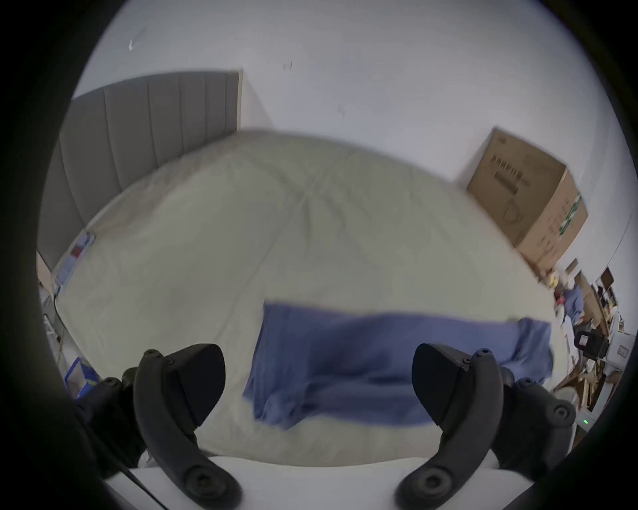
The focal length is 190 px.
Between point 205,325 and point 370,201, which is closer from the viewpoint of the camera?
point 205,325

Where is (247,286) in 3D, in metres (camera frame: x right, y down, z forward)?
(-0.097, 0.041, 0.241)

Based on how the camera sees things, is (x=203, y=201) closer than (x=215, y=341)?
No

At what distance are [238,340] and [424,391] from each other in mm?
194

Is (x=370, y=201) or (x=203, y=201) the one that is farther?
(x=370, y=201)

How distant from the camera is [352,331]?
0.22 meters

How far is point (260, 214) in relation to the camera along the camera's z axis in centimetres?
34.3

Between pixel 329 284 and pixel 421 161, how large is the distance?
3.579 ft

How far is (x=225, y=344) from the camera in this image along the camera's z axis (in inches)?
7.27

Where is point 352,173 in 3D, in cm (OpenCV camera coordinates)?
(10.4, -26.2, 55.6)

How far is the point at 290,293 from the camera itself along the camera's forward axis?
247 mm

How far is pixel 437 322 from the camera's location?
0.25 m

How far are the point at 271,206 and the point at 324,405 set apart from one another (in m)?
0.35

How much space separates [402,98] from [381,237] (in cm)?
92.3

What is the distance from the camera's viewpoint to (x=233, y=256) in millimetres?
268

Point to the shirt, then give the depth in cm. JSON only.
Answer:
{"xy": [362, 359], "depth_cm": 19.8}

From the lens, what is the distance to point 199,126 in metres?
0.56

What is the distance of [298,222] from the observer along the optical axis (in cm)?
34.4
